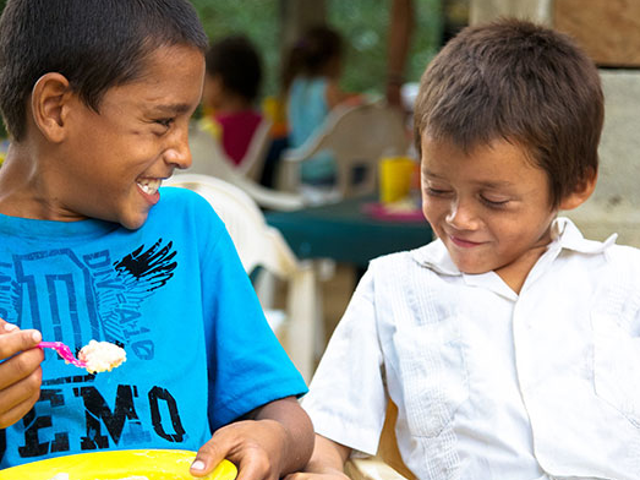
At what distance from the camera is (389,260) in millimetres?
1990

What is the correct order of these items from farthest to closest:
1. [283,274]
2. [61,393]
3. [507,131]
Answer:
[283,274] > [507,131] > [61,393]

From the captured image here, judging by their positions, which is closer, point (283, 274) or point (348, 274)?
point (283, 274)

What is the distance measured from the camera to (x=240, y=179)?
542 centimetres

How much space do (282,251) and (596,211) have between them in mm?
1214

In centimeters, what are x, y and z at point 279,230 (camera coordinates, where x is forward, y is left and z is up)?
(354, 13, 3)

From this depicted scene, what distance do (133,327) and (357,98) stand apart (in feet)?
20.0

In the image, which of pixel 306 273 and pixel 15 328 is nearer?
pixel 15 328

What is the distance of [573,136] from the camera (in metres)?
1.92

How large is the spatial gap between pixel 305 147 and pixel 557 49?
14.1 ft

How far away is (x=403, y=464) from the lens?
2.01 meters

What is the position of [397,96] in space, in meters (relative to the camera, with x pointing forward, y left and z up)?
(6.41, -0.44, 0.83)

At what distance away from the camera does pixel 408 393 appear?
1.87 meters

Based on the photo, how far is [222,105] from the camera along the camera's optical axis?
676 cm

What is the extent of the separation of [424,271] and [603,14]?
107 cm

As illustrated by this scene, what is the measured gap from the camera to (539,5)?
271 cm

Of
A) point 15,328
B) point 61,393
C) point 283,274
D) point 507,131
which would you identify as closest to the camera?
point 15,328

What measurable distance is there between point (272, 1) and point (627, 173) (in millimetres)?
12874

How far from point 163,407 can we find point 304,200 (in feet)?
13.0

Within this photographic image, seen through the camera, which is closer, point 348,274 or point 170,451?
point 170,451

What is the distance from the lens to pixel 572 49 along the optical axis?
2.00 metres

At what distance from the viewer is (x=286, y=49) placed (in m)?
9.36

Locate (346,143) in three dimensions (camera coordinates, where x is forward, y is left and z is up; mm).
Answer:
(6215, -151, 539)
